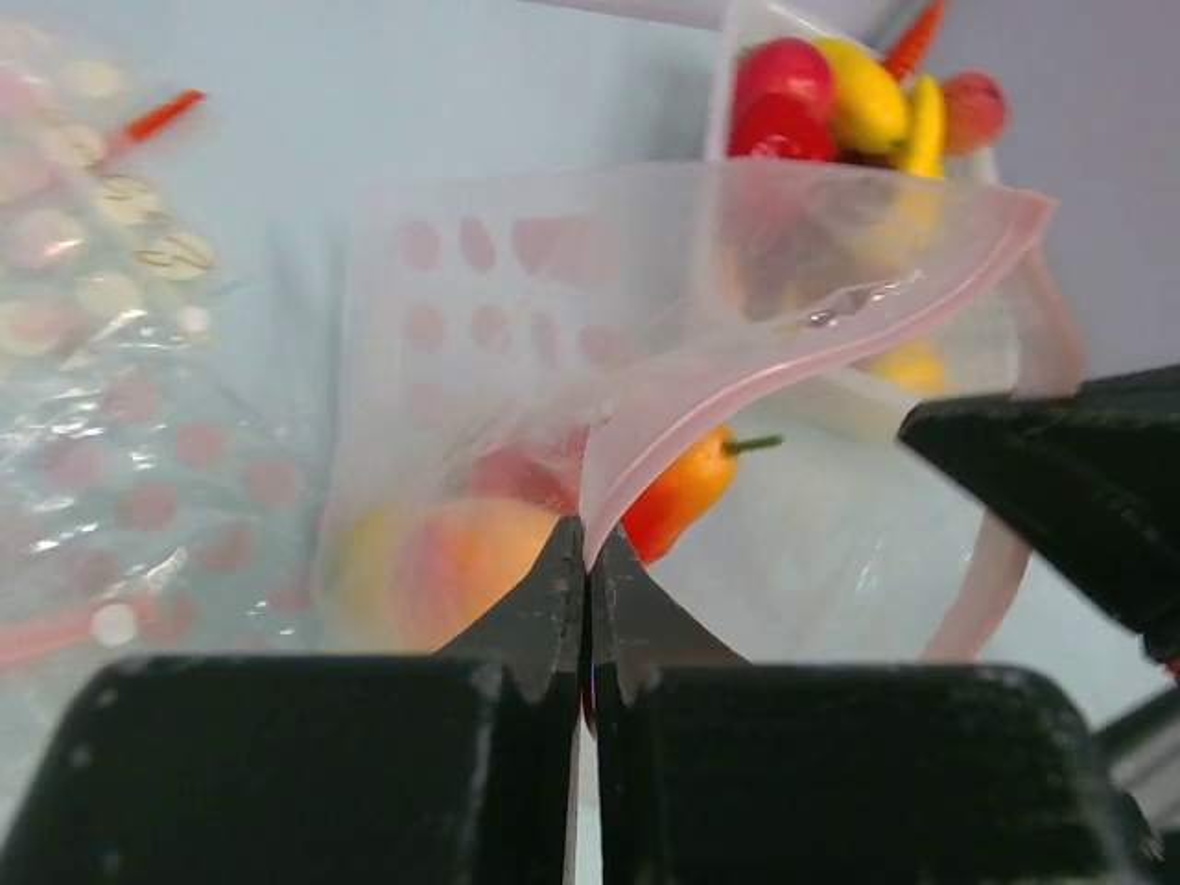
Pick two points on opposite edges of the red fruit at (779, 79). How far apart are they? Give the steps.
True size ≈ 6.7 cm
Endpoints: (735, 77), (833, 82)
Size in pixels = √((833 - 735)² + (82 - 77)²) = 98 px
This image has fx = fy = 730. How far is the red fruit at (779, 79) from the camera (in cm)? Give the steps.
Depth = focal length · true size / size in pixels = 730 · 6.7 / 98 = 49.9 cm
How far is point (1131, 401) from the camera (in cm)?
19.1
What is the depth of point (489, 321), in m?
0.463
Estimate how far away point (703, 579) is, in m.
0.448
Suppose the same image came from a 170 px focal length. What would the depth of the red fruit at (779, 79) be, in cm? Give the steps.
Depth = focal length · true size / size in pixels = 170 · 6.7 / 98 = 11.6 cm
